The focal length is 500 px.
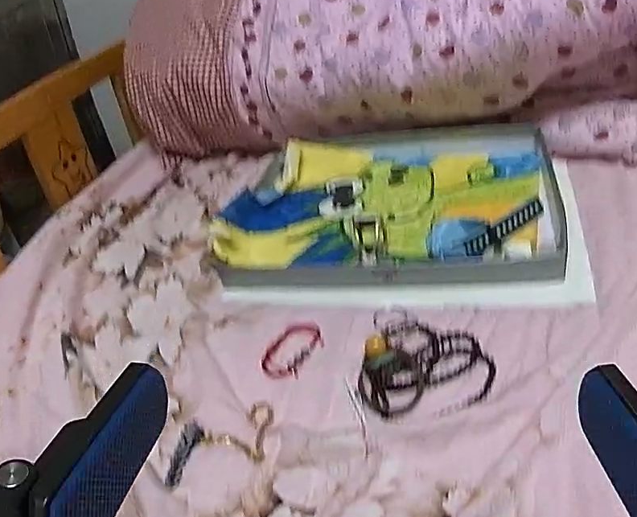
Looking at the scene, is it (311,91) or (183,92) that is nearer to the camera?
(311,91)

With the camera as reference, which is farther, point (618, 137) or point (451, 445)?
point (618, 137)

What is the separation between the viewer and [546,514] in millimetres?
246

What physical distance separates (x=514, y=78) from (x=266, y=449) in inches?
18.15

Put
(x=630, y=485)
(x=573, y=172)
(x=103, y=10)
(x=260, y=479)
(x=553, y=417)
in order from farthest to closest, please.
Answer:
(x=103, y=10) → (x=573, y=172) → (x=260, y=479) → (x=553, y=417) → (x=630, y=485)

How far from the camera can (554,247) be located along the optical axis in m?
0.436

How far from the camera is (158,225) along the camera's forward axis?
655 mm

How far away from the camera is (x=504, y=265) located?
1.328 ft

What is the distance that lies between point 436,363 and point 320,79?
396 millimetres

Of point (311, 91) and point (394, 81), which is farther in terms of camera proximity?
point (311, 91)

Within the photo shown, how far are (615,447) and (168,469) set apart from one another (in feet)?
1.105

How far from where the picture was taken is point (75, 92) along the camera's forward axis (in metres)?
0.744

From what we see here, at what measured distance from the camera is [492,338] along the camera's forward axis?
1.235ft

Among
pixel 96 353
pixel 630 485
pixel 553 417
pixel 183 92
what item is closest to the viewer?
pixel 630 485

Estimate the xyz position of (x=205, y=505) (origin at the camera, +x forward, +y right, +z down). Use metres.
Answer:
(0.316, -0.084, 0.176)

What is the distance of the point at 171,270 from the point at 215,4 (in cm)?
40.7

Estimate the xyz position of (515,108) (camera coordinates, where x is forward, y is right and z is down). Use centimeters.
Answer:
(59.0, 25.7, -19.6)

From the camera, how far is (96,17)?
54.78 inches

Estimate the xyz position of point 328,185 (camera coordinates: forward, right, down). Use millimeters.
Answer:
(632, 12, -94)

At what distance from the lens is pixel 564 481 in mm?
259

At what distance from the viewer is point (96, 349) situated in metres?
0.474

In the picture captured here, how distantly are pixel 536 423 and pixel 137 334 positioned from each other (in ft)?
1.254

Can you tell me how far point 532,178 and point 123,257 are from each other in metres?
0.512
